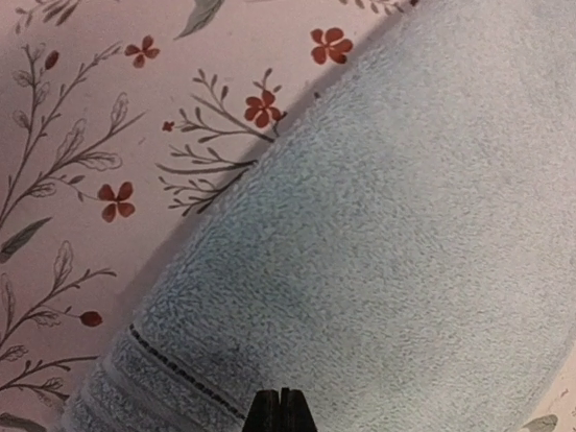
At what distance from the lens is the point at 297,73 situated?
0.386 ft

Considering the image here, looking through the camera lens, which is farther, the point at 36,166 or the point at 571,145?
the point at 571,145

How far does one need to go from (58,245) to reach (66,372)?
4.7 cm

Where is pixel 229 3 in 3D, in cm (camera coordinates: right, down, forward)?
(-2.2, -8.0, 11.6)

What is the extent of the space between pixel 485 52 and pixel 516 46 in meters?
0.021

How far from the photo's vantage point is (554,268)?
0.121 meters

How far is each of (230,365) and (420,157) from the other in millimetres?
94

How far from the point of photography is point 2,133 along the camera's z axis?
10.4cm

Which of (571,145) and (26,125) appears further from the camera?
(571,145)

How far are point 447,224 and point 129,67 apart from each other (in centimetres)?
12.5

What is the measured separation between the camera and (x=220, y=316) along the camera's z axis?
0.104 metres

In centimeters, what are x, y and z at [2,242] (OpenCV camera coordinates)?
(-10.6, 0.9, 10.3)

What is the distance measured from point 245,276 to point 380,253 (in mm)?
44

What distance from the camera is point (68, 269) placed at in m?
0.106

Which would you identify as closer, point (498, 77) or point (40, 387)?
point (40, 387)

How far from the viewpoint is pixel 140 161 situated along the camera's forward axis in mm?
110

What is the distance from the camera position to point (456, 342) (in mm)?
114

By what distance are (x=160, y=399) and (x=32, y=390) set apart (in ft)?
0.194

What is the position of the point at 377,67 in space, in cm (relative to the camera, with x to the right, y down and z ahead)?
(3.2, -5.3, 11.7)

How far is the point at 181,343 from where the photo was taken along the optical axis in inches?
3.97

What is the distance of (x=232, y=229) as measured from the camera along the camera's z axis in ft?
0.346
